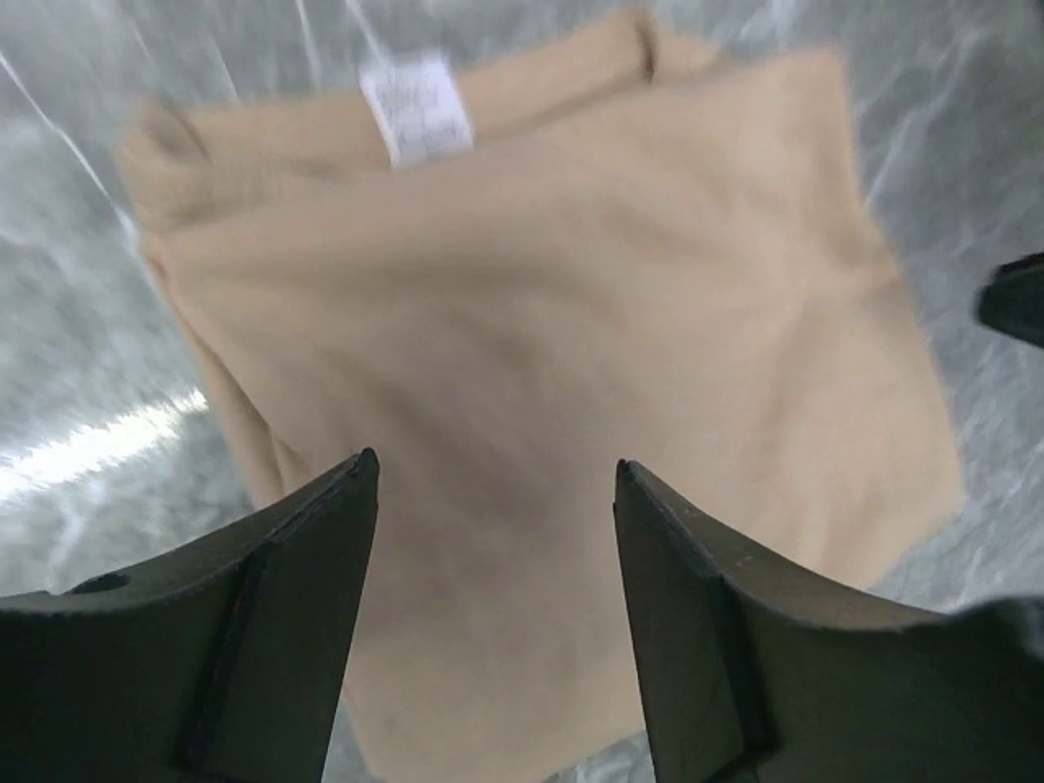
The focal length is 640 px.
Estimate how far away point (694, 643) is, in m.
0.08
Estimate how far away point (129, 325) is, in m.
0.18
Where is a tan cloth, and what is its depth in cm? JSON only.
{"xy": [654, 278], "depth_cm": 22.1}
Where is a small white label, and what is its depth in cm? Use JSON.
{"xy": [411, 93], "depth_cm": 21.5}
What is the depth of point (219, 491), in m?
0.19
